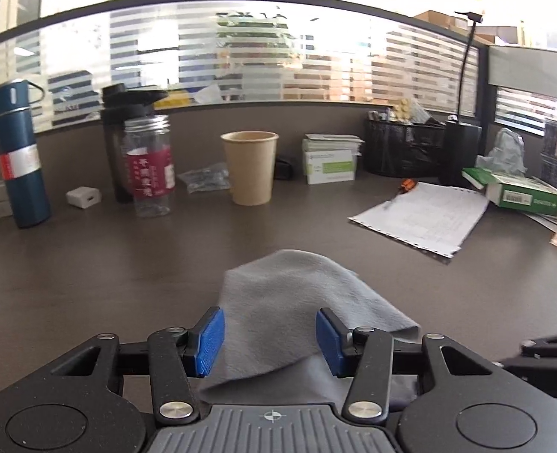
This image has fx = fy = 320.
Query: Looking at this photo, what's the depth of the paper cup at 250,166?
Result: ~416 millimeters
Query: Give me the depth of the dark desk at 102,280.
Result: ~272 millimeters
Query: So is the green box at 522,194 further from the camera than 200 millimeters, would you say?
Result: Yes
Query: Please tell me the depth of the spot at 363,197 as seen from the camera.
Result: ~471 millimeters
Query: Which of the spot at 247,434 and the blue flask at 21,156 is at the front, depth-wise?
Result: The spot at 247,434
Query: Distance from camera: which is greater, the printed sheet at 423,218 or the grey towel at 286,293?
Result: The printed sheet
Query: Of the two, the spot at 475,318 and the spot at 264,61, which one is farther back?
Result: The spot at 264,61
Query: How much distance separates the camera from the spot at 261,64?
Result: ~532 millimeters
